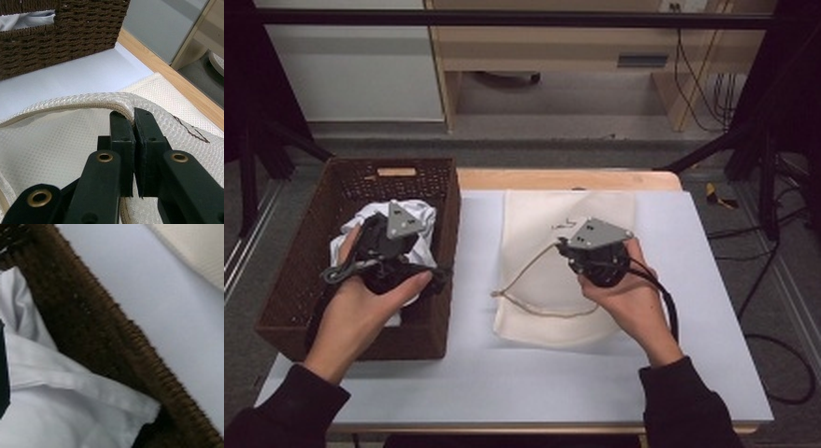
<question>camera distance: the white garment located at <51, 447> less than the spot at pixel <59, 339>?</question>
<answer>Yes.</answer>
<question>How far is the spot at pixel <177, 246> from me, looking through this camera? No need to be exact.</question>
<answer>14 inches.</answer>
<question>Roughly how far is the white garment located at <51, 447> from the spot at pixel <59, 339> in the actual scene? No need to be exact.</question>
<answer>5 inches.</answer>
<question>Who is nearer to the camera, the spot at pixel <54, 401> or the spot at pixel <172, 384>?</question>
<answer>The spot at pixel <172, 384>.</answer>
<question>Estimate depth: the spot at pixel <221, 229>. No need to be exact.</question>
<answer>14 inches.</answer>
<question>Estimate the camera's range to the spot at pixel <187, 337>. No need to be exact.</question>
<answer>12 inches.</answer>
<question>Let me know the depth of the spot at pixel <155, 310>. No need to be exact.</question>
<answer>13 inches.</answer>
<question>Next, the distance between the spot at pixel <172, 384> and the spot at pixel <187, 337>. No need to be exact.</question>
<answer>5 inches.</answer>
